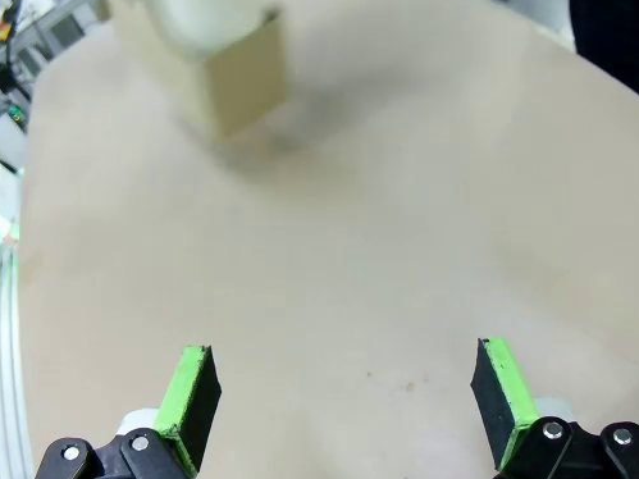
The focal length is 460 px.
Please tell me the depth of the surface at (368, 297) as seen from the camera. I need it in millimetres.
Roughly 304 mm.
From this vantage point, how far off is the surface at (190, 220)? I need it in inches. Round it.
I'd say 16 in.
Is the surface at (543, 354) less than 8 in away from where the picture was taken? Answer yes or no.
No.
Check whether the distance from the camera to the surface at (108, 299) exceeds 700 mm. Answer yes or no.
No.
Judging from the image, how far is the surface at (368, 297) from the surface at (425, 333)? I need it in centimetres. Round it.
About 5 cm.
